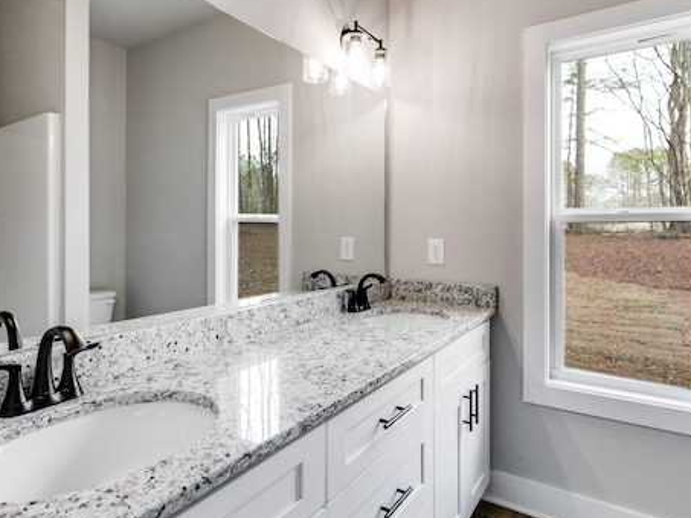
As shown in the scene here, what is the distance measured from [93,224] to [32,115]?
0.90 feet

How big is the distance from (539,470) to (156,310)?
5.62 ft

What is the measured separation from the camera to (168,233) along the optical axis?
1298mm

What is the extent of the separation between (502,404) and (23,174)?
6.48 feet

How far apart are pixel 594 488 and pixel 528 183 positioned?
1257 mm

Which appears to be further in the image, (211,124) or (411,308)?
(411,308)

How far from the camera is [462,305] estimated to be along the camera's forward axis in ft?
6.96

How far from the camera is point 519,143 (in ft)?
6.51

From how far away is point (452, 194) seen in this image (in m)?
2.16

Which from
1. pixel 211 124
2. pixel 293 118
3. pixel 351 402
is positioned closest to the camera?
pixel 351 402

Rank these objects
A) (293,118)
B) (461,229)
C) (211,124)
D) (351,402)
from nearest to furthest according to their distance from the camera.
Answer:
(351,402)
(211,124)
(293,118)
(461,229)

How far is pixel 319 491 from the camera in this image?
0.94 meters

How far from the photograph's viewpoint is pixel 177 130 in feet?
4.29

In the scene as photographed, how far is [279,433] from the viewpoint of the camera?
2.64 ft

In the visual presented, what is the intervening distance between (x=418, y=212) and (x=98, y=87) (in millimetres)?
1521

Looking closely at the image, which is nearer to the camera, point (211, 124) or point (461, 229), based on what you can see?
point (211, 124)

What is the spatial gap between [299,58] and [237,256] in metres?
0.83

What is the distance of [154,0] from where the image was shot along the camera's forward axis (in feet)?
4.00

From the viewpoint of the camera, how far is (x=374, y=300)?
223 centimetres

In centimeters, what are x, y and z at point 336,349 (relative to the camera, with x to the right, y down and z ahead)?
(-3, 27, 139)

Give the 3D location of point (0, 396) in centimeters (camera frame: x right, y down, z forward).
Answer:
(-68, 27, 90)

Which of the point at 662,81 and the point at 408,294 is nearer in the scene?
the point at 662,81

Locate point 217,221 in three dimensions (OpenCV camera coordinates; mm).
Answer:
(-408, -121, 1453)
